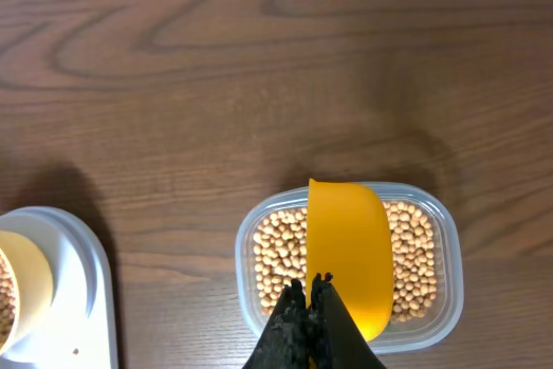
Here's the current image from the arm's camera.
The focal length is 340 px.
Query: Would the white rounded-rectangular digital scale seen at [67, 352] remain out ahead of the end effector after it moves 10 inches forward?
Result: no
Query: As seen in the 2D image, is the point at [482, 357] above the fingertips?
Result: no
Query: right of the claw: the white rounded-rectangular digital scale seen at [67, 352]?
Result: no
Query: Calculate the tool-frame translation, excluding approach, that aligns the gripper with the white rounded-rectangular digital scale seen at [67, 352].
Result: left by 9.0 inches, down by 8.5 inches
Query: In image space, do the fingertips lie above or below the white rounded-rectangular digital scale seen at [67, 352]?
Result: above
